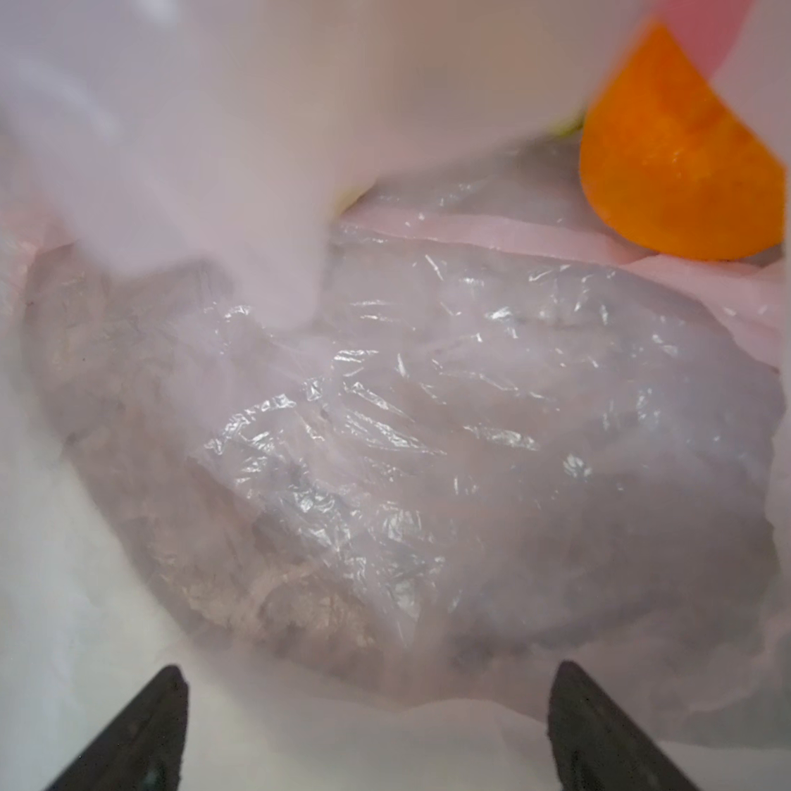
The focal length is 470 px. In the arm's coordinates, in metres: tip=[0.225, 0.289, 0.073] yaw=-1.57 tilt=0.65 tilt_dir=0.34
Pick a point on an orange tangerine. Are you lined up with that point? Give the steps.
Orange tangerine: pixel (677, 160)
Spot straight below the gripper: (414, 620)
Gap right in the image ≈ 0.070 m
Gap up in the image ≈ 0.111 m
Image right, in the arm's axes = (cos(yaw), sin(yaw)) = (cos(-1.57), sin(-1.57)) = (0.001, -1.000)
Image up, in the arm's axes = (-sin(yaw), cos(yaw)) = (1.000, 0.001)
Move = gap right * image right + gap up * image up = 0.070 * (0.001, -1.000) + 0.111 * (1.000, 0.001) = (0.111, -0.070) m
New position = tip + move = (0.225, 0.289) + (0.111, -0.070) = (0.336, 0.219) m
Distance to move = sqrt(0.111^2 + (-0.070)^2) = 0.131 m
Lined up (within 0.02 m)? 0.131 >= 0.02, so no
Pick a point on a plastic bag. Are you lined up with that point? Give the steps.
Plastic bag: pixel (434, 452)
Spot straight below the gripper: (414, 620)
Gap right in the image ≈ 0.007 m
Gap up in the image ≈ 0.049 m
Image right, in the arm's axes = (cos(yaw), sin(yaw)) = (cos(-1.57), sin(-1.57)) = (0.001, -1.000)
Image up, in the arm's axes = (-sin(yaw), cos(yaw)) = (1.000, 0.001)
Move = gap right * image right + gap up * image up = 0.007 * (0.001, -1.000) + 0.049 * (1.000, 0.001) = (0.049, -0.007) m
New position = tip + move = (0.225, 0.289) + (0.049, -0.007) = (0.274, 0.282) m
Distance to move = sqrt(0.049^2 + (-0.007)^2) = 0.049 m
Lined up (within 0.02 m)? 0.049 >= 0.02, so no
